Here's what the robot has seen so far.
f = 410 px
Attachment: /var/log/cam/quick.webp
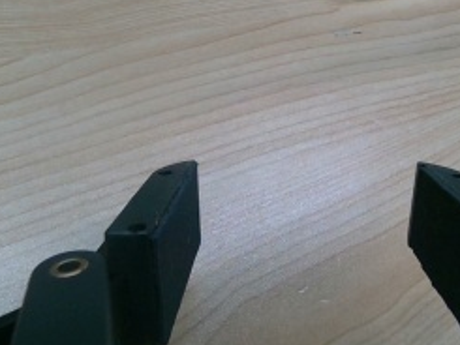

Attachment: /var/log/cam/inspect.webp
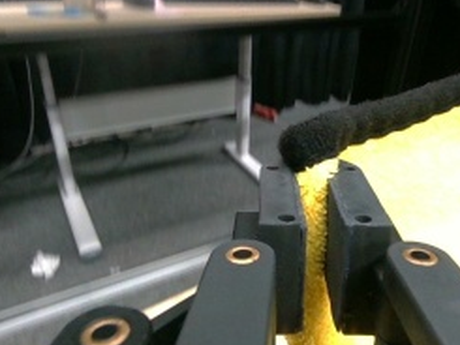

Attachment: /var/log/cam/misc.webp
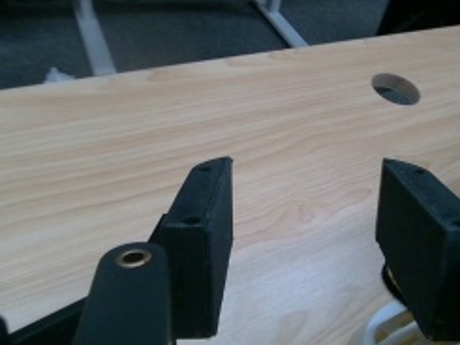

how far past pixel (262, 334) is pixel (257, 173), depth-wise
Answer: 2.9 inches
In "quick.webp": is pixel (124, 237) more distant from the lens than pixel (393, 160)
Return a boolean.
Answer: false
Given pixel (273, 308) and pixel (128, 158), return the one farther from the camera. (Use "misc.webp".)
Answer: pixel (128, 158)
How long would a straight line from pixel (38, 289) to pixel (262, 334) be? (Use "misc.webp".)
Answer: 4.7 inches
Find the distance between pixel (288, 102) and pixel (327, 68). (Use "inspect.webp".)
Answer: 13.0 inches
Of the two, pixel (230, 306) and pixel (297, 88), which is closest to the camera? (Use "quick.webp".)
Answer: pixel (230, 306)
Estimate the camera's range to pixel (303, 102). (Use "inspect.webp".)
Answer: 97.9 inches
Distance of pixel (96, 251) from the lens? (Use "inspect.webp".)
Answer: 52.6 inches
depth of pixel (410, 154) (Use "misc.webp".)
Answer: 12.8 inches
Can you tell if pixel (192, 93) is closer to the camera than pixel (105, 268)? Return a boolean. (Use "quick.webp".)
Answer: false
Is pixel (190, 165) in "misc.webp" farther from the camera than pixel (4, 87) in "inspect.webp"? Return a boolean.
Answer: false
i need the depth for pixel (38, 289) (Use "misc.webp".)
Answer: 8.6 inches
